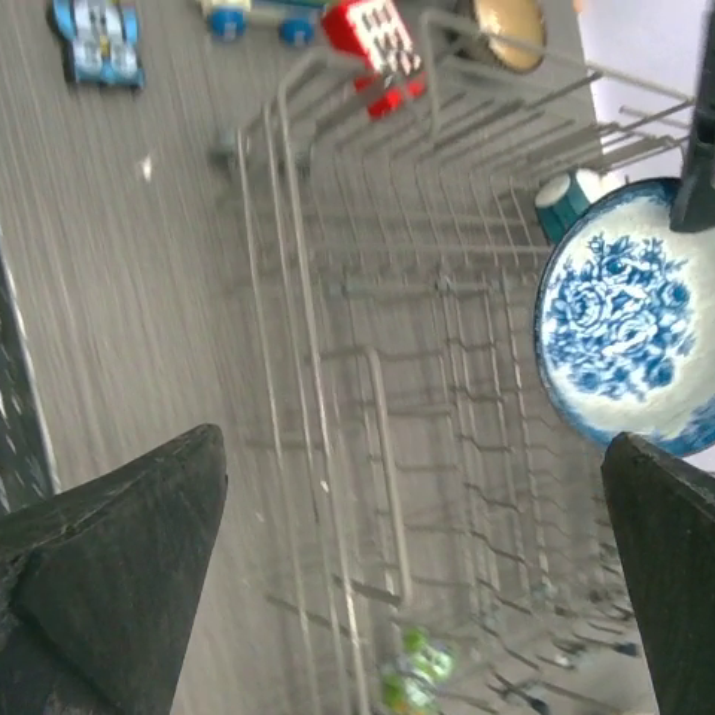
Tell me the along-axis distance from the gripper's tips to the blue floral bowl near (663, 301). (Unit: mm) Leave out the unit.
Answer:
140
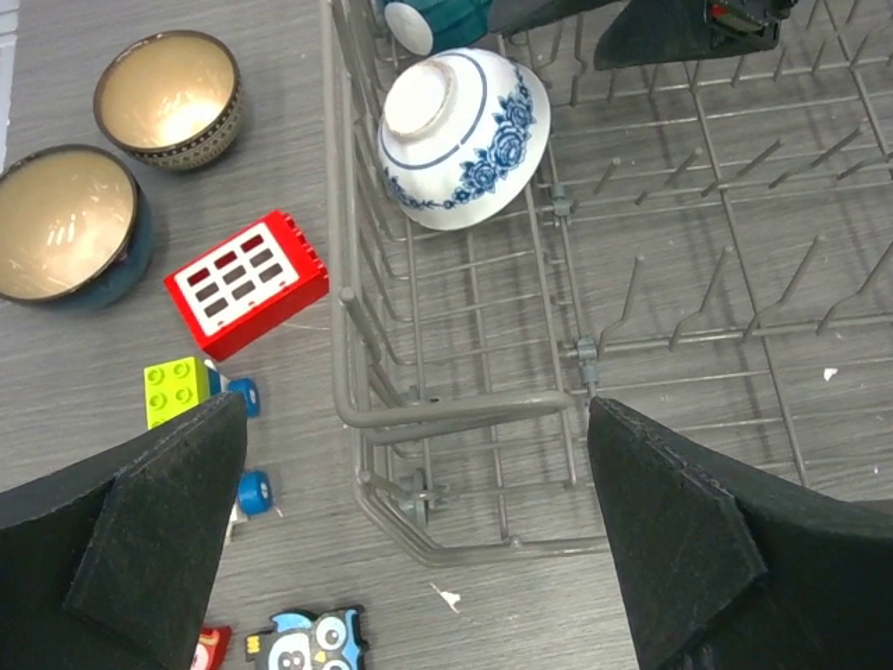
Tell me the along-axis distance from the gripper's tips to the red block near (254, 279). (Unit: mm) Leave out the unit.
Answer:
215
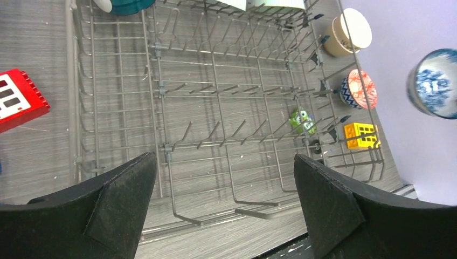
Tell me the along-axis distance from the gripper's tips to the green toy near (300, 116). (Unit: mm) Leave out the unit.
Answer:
297
